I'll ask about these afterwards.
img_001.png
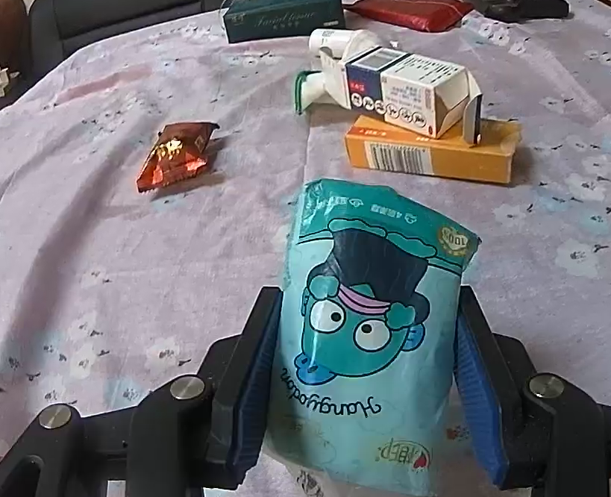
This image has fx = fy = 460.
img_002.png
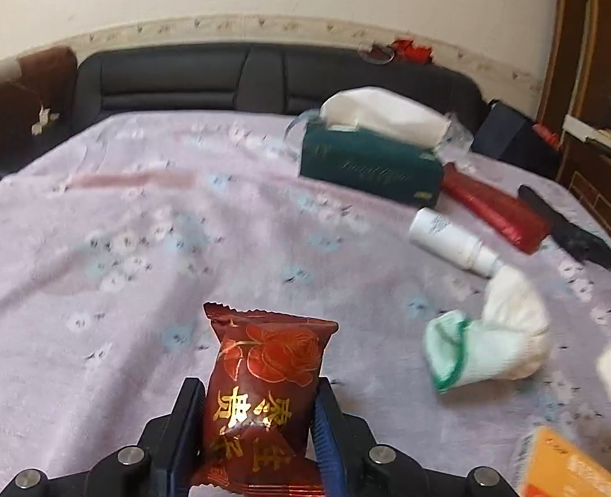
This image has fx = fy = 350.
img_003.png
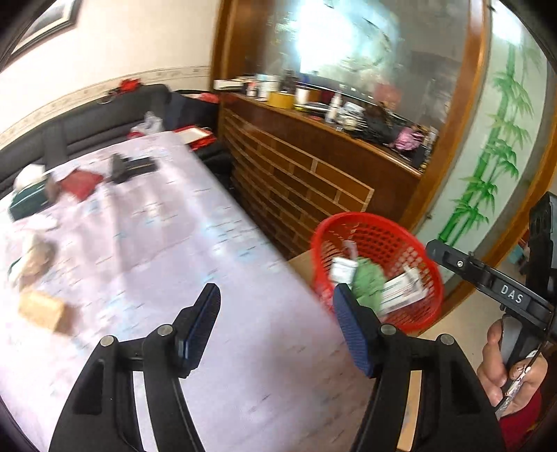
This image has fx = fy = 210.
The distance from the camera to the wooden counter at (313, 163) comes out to six hundred fifty-four millimetres.
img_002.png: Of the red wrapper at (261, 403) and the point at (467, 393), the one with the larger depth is the point at (467, 393).
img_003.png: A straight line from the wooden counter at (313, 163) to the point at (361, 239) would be three hundred eighty-two millimetres long.
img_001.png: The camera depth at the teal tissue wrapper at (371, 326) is one hundred millimetres.
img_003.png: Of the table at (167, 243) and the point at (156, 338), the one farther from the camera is the table at (167, 243).
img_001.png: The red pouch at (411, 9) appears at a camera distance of four hundred eighty-nine millimetres.
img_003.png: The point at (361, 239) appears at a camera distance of three hundred fifty millimetres.
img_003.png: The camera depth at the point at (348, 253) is three hundred twenty-eight millimetres.
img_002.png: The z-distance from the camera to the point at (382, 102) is three hundred forty-five millimetres.
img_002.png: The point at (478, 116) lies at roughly one thousand two hundred thirty-four millimetres from the camera.
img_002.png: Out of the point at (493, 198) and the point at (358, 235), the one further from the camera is the point at (493, 198).
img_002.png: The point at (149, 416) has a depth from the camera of one hundred thirty-seven millimetres.
